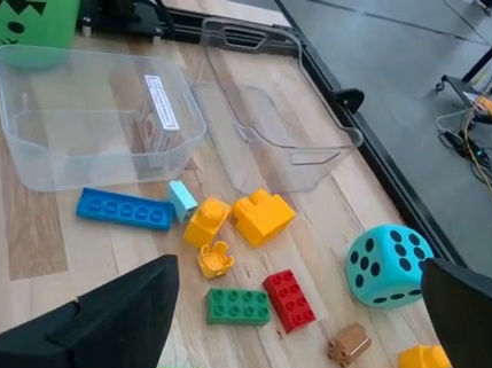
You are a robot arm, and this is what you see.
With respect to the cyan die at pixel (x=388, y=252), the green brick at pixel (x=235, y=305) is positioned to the left in the frame.
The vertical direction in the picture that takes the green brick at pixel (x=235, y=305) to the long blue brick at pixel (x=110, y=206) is up.
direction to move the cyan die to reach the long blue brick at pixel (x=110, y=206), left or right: left
